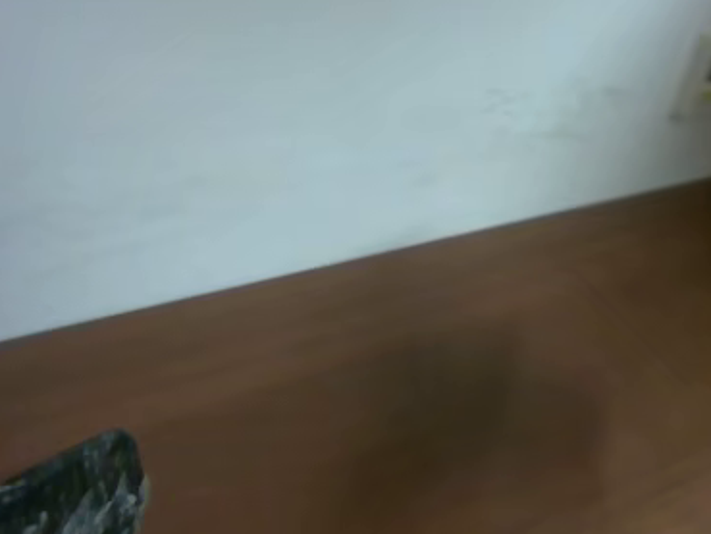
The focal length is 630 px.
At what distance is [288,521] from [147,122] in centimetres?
36.2

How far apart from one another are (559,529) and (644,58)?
1.962 ft

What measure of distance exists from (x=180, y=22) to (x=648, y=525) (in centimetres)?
58.8

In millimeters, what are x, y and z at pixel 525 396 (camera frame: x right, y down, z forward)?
(175, 133, 629)

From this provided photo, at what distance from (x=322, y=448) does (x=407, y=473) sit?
0.080 meters

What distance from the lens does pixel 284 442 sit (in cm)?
58.4

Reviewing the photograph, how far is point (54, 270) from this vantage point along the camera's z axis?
639mm

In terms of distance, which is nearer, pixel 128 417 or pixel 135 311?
pixel 128 417

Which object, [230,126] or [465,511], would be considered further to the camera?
[230,126]

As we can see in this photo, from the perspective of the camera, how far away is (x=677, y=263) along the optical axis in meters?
0.818

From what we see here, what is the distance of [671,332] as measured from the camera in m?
0.710

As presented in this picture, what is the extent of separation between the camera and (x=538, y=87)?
734 millimetres

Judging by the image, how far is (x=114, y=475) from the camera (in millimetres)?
94

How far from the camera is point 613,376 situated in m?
0.653

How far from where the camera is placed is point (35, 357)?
25.55 inches

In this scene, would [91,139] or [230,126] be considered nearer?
[91,139]

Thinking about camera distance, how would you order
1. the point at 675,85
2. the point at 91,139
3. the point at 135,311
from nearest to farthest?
the point at 91,139 → the point at 135,311 → the point at 675,85

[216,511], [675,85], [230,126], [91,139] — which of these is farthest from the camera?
[675,85]

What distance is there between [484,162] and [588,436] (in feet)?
1.168

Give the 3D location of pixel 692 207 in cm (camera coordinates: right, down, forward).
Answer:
(54.2, -9.6, 93.4)

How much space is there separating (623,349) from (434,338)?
220mm

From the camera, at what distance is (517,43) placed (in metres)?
0.681

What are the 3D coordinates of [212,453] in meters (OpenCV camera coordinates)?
(-0.120, 0.162, 0.572)
